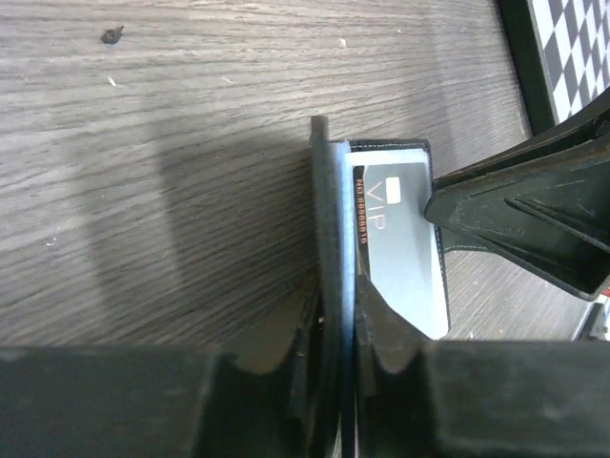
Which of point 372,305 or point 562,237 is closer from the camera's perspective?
point 372,305

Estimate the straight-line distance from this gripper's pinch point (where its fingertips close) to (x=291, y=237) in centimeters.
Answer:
2.2

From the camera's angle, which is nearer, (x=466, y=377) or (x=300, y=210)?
(x=466, y=377)

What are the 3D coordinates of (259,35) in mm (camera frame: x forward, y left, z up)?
(140, 15, 65)

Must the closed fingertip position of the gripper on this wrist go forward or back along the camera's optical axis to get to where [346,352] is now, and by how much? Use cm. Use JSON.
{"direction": "back", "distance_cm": 4.7}

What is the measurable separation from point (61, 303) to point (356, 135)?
122 mm

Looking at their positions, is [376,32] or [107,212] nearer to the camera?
[107,212]

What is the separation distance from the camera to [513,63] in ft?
0.973

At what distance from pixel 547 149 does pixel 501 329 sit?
156 mm

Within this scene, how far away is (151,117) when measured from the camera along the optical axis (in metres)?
0.116

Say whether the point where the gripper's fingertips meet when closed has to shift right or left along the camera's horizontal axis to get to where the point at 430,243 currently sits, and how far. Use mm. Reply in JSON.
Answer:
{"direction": "right", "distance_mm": 48}

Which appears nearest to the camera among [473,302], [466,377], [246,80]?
[466,377]

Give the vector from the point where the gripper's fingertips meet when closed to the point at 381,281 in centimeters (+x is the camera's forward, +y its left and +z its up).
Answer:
(1.9, -2.1, -0.3)

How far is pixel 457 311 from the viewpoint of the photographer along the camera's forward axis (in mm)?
238

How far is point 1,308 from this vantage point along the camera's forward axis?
9.4 centimetres

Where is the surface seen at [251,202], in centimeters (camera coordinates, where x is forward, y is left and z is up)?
(13.8, 1.7, 0.9)

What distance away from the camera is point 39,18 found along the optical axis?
9.9 centimetres

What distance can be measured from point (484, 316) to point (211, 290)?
204 mm

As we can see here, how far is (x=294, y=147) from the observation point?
0.151 meters

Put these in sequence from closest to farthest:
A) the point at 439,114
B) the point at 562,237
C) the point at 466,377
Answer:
the point at 466,377, the point at 562,237, the point at 439,114

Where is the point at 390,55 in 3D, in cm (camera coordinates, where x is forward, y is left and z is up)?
(19.1, -4.0, 8.2)

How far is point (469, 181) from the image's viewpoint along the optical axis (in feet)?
0.575

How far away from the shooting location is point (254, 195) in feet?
0.456

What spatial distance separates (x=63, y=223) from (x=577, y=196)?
0.178 meters

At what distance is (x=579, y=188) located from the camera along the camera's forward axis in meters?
0.157

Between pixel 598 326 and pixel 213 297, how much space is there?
1.725 feet
